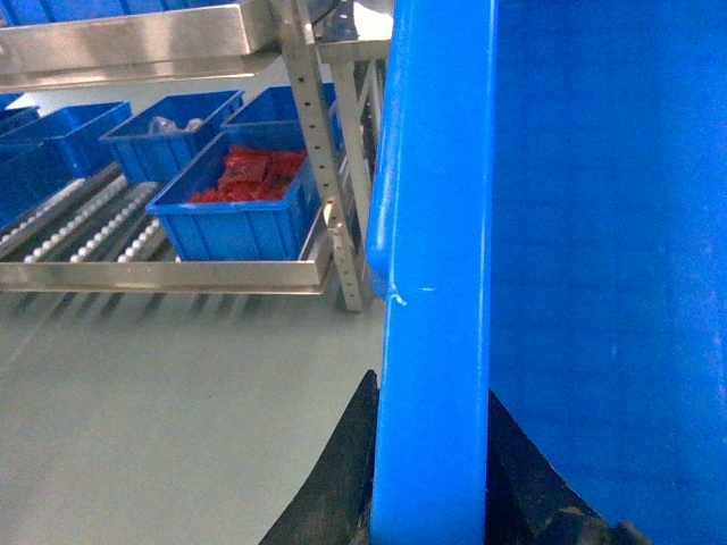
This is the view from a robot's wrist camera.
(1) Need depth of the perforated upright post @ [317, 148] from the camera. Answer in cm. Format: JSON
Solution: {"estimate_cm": 101.9}
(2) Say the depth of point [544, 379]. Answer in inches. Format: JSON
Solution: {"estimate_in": 8.3}
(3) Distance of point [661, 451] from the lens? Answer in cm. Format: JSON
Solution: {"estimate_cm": 19.6}
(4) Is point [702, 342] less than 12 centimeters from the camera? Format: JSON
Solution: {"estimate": false}
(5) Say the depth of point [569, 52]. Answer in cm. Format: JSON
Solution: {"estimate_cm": 24.6}
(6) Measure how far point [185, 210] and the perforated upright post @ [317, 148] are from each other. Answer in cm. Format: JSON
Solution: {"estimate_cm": 34.8}
